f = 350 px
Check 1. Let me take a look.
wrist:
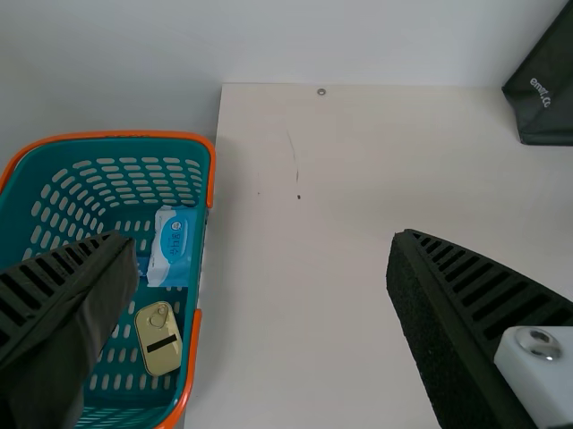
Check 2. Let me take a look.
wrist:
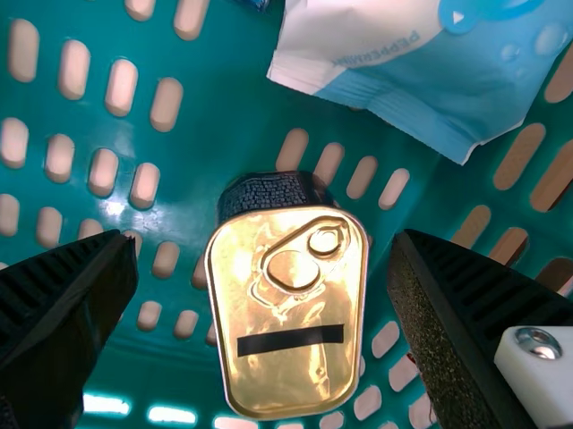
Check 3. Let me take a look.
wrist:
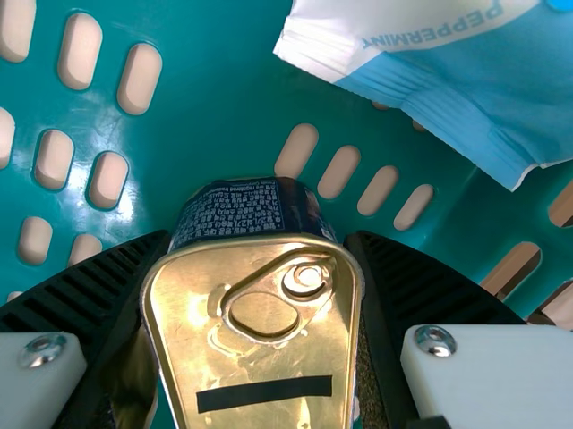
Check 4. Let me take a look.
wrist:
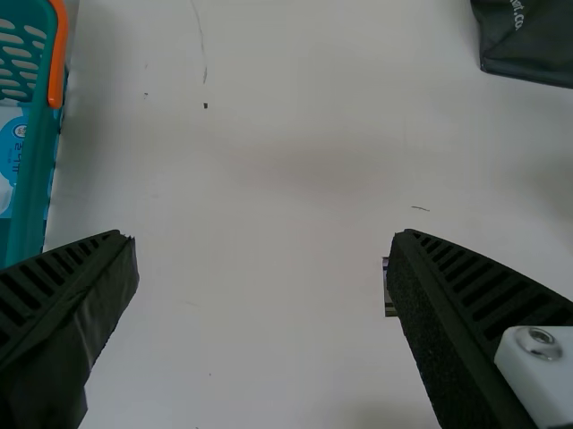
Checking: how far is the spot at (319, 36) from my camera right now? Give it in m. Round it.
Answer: 0.41m, roughly.
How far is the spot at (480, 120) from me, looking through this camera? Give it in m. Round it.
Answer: Close to 0.44m.
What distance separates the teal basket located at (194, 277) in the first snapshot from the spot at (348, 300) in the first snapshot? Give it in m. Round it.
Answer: My estimate is 0.19m.
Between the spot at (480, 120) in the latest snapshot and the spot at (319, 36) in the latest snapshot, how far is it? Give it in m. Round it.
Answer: Estimated: 0.23m.
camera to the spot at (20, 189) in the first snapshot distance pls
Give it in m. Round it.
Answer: Somewhere near 0.45m.
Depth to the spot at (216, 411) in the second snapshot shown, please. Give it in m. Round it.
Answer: The depth is 0.19m.
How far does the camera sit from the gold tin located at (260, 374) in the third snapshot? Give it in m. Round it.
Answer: 0.10m, roughly.
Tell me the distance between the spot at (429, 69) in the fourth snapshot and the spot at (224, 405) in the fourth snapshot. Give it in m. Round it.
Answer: 0.44m
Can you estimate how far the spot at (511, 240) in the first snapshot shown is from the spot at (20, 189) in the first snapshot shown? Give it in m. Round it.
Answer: It's about 0.66m.
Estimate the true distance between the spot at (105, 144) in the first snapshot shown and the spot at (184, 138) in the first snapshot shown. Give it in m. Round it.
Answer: Estimated: 0.12m.
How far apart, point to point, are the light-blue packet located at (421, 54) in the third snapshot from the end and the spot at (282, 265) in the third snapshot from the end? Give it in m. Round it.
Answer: approx 0.08m
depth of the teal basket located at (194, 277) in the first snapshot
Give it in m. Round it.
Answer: About 0.39m.
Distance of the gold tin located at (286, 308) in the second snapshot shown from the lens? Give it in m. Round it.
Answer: It's 0.13m away.
